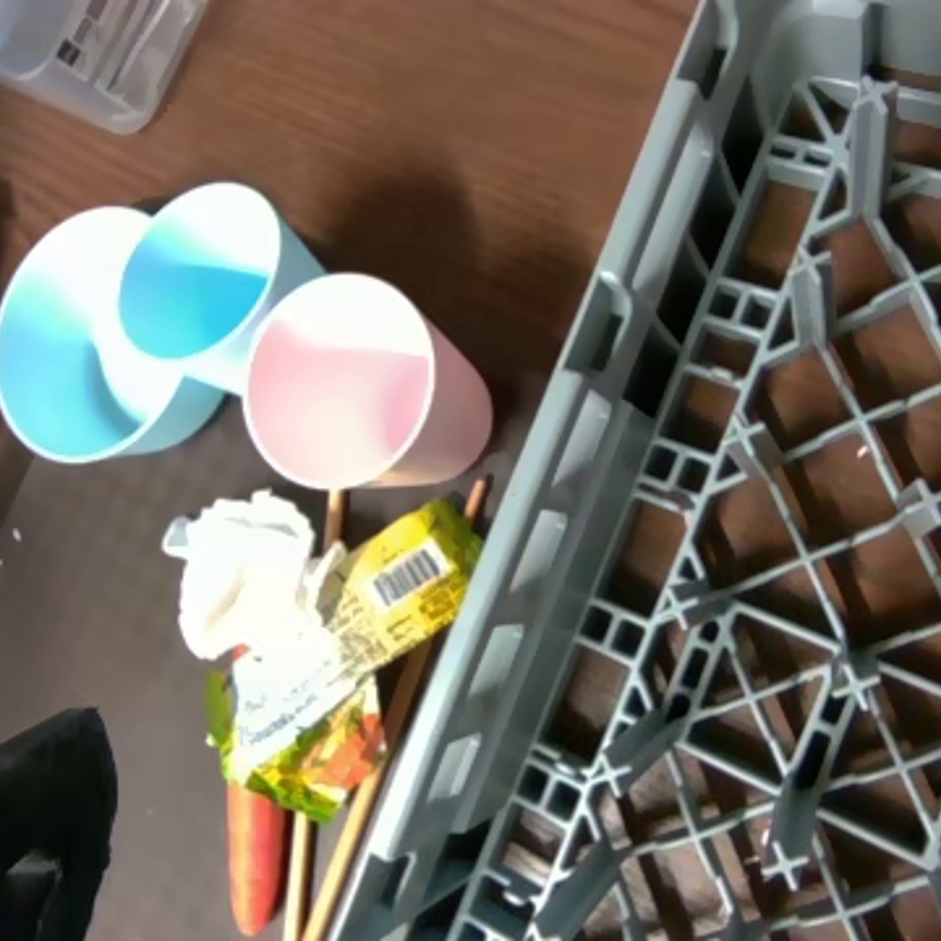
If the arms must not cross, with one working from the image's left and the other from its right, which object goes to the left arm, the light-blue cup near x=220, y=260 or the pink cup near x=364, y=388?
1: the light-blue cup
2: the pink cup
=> 1
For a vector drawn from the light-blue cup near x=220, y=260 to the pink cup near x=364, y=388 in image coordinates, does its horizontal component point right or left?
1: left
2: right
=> 2
